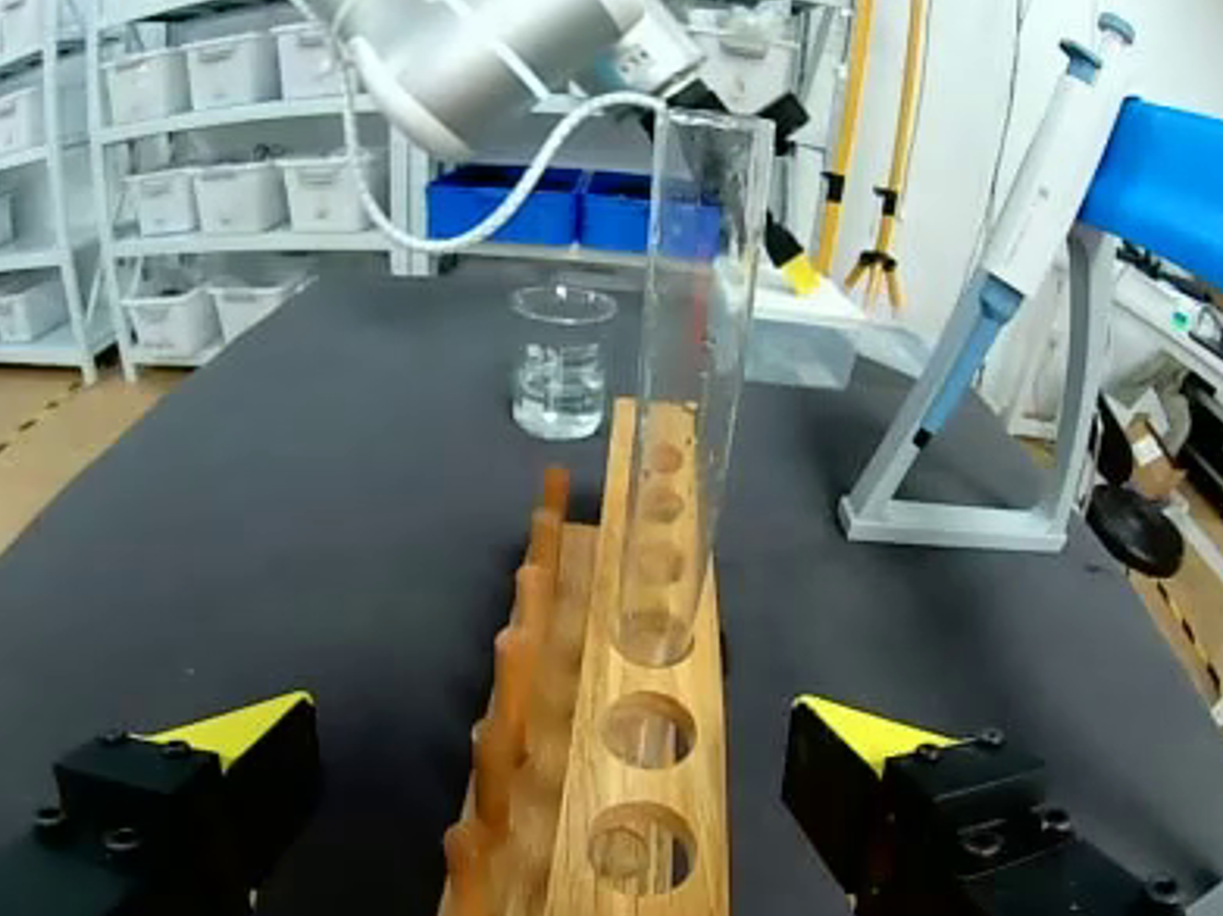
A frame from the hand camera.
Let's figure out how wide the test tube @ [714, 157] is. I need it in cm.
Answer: 1.9 cm.
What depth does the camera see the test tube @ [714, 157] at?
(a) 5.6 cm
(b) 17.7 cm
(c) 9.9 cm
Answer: (c)
